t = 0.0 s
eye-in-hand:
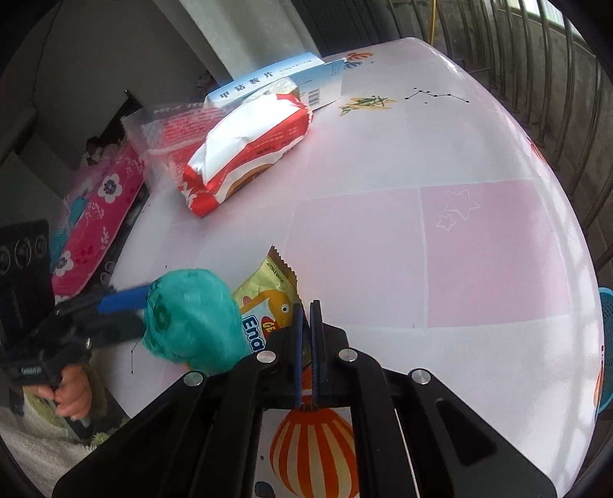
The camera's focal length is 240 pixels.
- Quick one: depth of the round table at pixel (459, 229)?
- 120 mm
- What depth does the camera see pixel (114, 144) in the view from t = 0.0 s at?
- 1755 mm
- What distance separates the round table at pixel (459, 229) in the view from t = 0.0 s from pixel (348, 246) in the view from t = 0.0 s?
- 74 mm
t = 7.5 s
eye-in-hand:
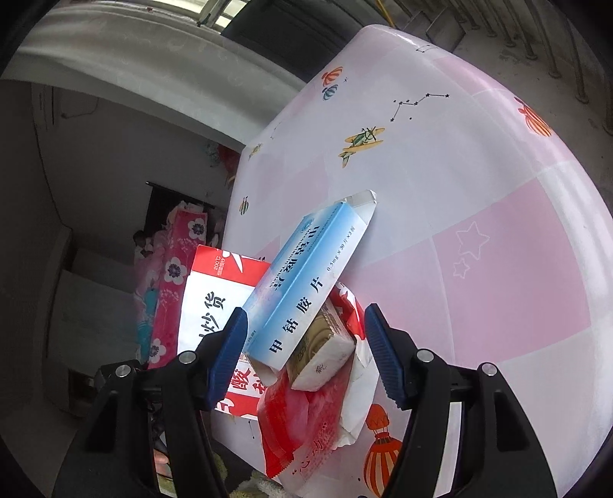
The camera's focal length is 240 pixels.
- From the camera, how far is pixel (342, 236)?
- 172 mm
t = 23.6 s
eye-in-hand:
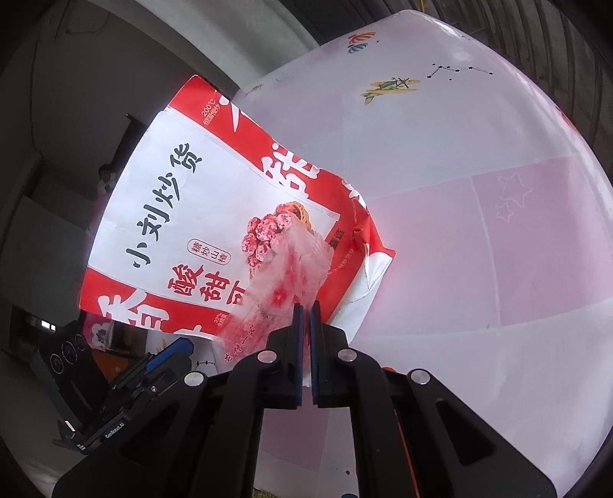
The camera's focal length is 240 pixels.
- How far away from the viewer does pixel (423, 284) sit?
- 121 mm
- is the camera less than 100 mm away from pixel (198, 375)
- yes
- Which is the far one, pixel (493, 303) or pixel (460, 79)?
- pixel (460, 79)
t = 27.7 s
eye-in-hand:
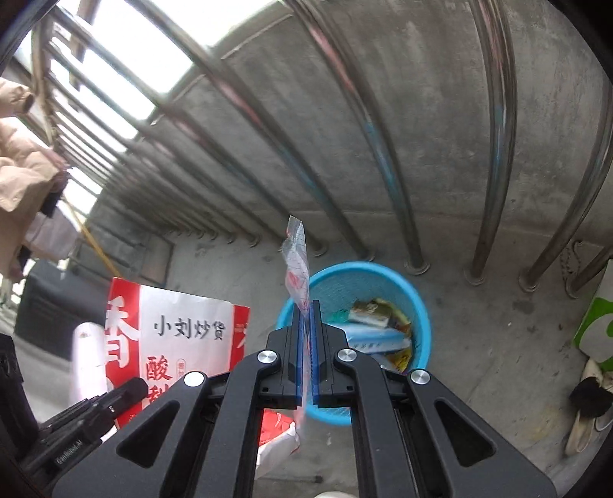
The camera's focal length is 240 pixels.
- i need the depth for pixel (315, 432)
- 441 mm
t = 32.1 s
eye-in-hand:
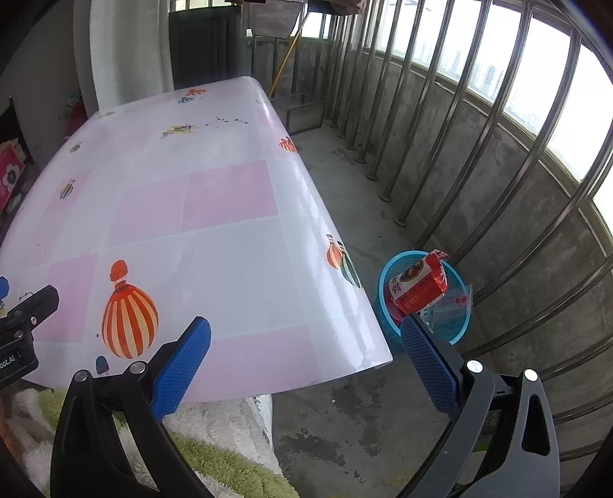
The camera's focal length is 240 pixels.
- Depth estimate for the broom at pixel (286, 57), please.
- 1031 mm
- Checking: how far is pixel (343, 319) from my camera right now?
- 160 mm
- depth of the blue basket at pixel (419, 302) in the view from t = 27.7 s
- 273 mm
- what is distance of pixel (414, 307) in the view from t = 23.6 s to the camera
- 119 mm
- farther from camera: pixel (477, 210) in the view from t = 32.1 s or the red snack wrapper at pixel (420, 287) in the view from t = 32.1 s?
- pixel (477, 210) in the view from t = 32.1 s
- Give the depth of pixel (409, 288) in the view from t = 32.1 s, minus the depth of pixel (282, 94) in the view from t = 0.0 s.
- 315 mm
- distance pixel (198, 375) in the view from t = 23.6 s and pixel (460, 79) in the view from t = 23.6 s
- 297 mm
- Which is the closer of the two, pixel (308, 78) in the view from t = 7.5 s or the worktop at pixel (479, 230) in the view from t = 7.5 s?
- the worktop at pixel (479, 230) in the view from t = 7.5 s
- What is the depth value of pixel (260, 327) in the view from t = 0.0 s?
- 123 mm
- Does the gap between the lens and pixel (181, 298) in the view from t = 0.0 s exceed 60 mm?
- yes
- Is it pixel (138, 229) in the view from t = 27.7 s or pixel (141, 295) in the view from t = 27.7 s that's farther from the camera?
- pixel (138, 229) in the view from t = 27.7 s
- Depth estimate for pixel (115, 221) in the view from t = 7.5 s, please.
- 2375 mm
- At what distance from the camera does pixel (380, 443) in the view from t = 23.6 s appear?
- 41 mm
